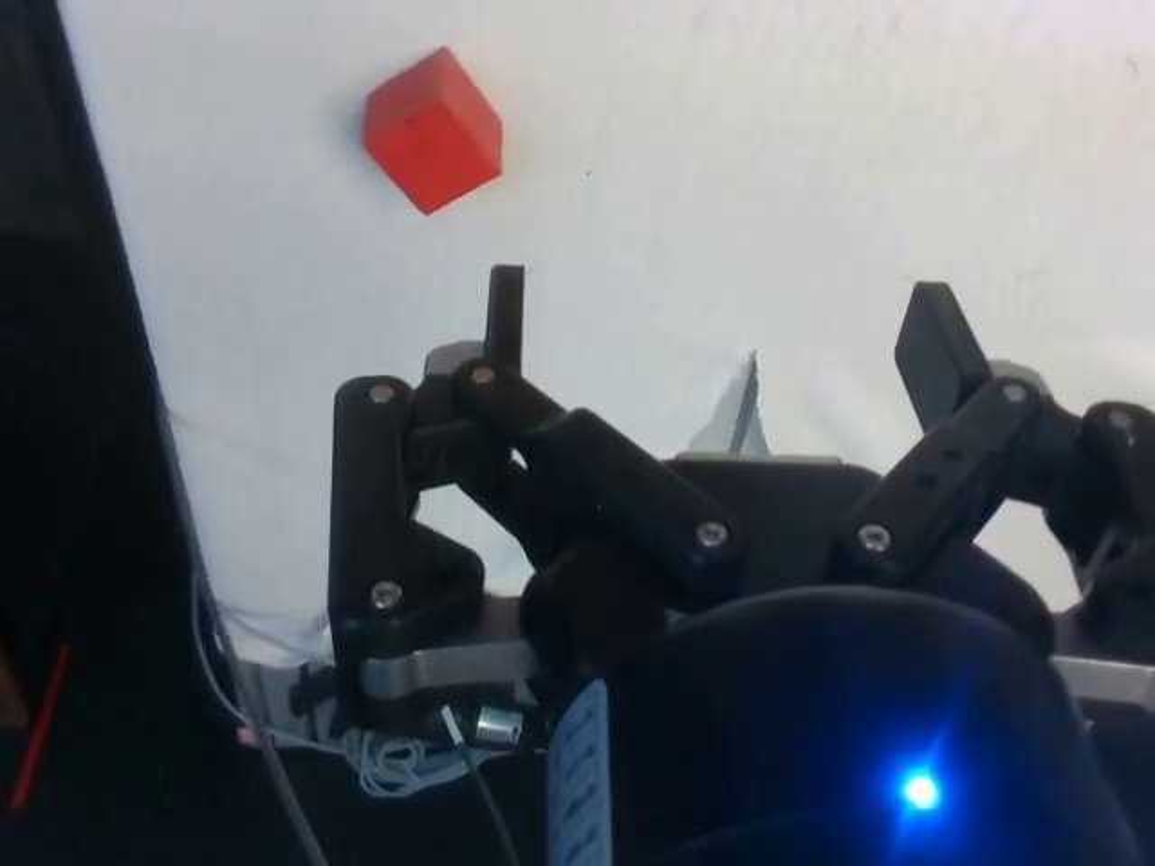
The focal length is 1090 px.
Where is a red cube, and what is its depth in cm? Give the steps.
Pixel: (430, 134)
Edges: (393, 79), (472, 189)
Size in pixels = sqrt((472 - 393)**2 + (189 - 79)**2) = 135 px
Actual size ~ 6.7 cm
Distance from the camera = focal length * actual size / size in pixels = 1090 * 6.7 / 135 = 54.1 cm
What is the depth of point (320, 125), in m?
0.574
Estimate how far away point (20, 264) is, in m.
1.338
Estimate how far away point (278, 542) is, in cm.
81.5
